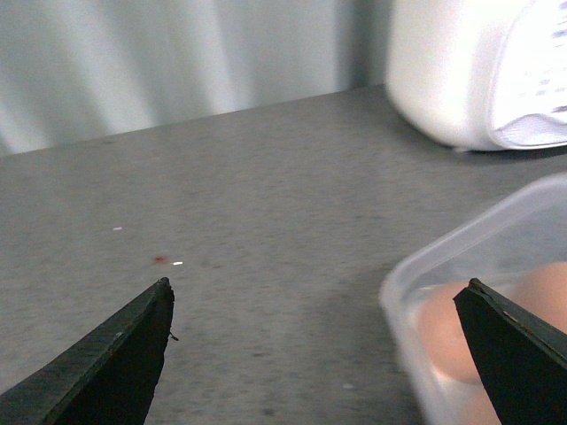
<question>Going 0.4 m along the direction the fingers point: short of the white kitchen appliance at pixel (x=477, y=66) still? (yes/no)</question>
<answer>no</answer>
<question>What move in the gripper's own frame would carry the fingertips to the egg at pixel (x=441, y=336)? Give it in metres.</question>
<answer>right by 0.054 m, down by 0.041 m, forward by 0.020 m</answer>
<question>Wrist camera view: which way, up or down, to aim the gripper at the white kitchen appliance at pixel (x=477, y=66)?</question>
<answer>up</answer>
